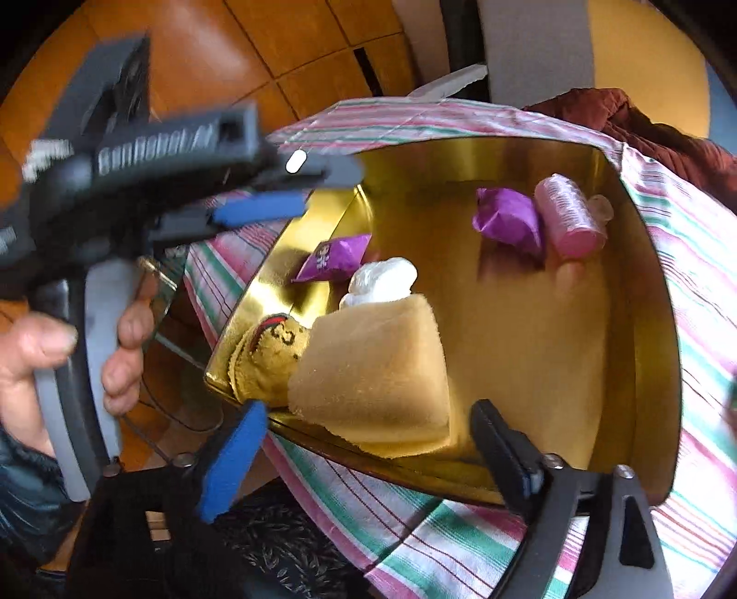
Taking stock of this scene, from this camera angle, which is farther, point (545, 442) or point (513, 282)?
point (513, 282)

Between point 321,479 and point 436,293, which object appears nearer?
point 321,479

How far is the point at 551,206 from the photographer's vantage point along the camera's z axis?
0.17 meters

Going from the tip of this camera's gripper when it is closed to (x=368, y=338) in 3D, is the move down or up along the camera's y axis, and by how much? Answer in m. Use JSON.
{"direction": "up", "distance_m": 0.031}

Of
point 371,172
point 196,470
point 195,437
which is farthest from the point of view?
point 195,437

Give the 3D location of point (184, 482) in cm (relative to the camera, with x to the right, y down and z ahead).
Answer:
(-5.3, 4.6, 6.0)

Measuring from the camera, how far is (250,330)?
0.633ft

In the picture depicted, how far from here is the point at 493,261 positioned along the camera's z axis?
0.20 metres

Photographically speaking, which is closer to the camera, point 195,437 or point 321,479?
point 321,479

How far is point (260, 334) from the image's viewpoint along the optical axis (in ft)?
0.53

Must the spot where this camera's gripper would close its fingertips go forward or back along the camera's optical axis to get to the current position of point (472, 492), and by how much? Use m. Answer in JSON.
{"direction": "back", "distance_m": 0.032}

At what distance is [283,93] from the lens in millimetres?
685

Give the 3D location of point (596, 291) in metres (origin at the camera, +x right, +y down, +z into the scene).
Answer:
(0.162, -0.022, 0.151)

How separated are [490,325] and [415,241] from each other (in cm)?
10.3

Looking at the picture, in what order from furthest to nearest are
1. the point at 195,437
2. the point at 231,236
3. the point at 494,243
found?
the point at 195,437 > the point at 231,236 > the point at 494,243

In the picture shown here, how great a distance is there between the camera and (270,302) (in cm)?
21.9

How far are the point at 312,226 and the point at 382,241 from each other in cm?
6.7

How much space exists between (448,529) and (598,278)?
19.3cm

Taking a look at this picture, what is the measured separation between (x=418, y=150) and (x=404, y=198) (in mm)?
55

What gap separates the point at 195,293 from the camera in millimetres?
352

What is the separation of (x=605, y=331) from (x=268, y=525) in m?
0.30

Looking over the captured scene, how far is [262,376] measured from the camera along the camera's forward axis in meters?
0.17

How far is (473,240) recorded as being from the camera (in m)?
0.21

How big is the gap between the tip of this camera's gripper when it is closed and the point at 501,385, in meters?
0.08

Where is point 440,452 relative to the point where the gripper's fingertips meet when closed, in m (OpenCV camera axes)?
(0.041, 0.037, 0.017)

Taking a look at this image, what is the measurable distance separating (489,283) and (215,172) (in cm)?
18.3

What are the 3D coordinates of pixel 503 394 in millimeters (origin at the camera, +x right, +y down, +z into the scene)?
(80, 41, 150)
